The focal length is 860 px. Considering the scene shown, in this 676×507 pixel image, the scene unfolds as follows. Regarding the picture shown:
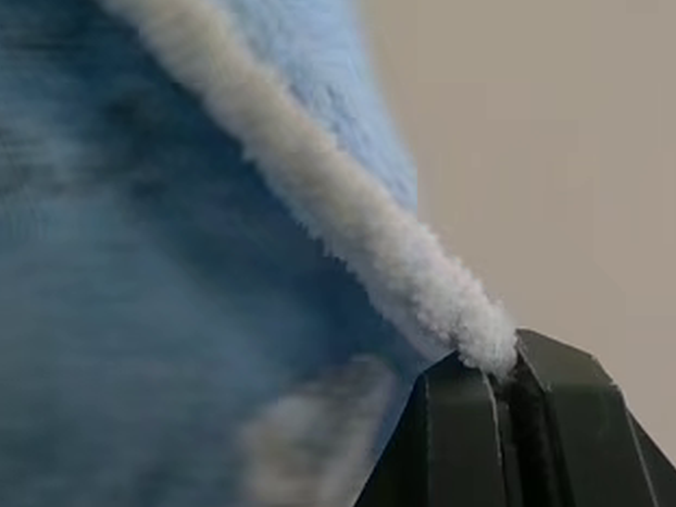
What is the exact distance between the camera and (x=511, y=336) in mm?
83

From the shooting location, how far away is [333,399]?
4.02 inches

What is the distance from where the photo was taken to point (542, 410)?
0.072 m

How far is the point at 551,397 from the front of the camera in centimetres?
7.2

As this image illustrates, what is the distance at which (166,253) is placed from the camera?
0.101 metres

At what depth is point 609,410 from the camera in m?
0.071

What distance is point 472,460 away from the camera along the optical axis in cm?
6.7

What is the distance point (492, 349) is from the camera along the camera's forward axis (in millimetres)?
81

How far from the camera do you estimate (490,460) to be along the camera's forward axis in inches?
2.66
